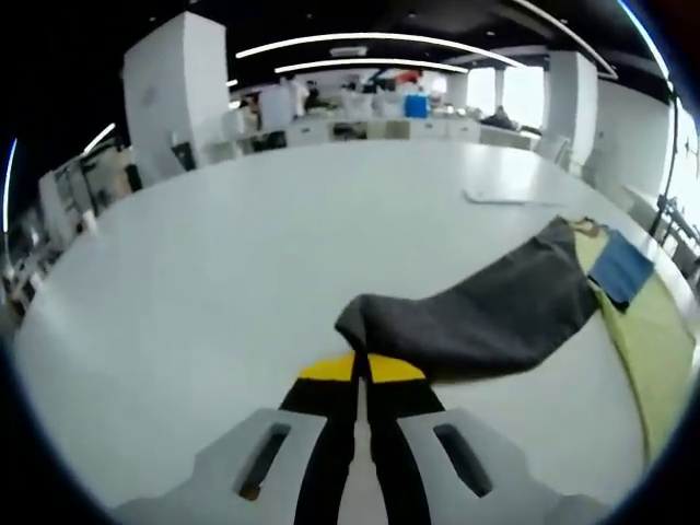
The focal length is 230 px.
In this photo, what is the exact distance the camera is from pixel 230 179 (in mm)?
564

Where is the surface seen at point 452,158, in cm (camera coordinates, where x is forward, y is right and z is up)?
(60.2, 27.5, 29.7)

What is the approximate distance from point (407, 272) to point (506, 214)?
9.28 inches

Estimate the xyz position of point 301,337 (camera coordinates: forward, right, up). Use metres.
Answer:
(0.177, -0.046, -0.063)

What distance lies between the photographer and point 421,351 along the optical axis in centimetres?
14.4

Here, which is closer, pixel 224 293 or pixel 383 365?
pixel 383 365

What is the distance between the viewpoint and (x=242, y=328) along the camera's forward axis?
7.22 inches

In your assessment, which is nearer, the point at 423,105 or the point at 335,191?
the point at 335,191

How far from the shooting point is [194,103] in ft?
4.761

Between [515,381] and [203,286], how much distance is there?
0.321 m

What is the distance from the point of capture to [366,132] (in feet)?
13.156

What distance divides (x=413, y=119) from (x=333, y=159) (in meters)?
1.708

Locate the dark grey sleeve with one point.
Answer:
[482,311]

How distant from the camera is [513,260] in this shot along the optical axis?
0.755 ft

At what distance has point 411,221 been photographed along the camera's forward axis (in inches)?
12.30

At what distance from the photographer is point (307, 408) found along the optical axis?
65 millimetres

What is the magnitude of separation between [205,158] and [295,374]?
8.187 ft
